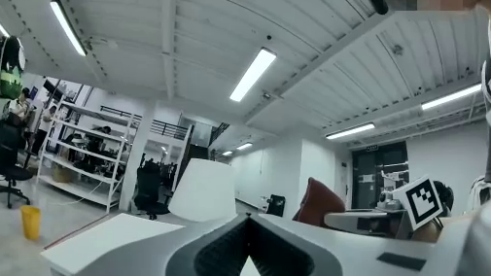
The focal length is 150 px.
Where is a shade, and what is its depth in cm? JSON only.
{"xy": [207, 191], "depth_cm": 40.6}
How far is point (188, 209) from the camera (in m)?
0.369
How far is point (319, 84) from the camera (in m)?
2.320
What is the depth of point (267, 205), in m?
3.839
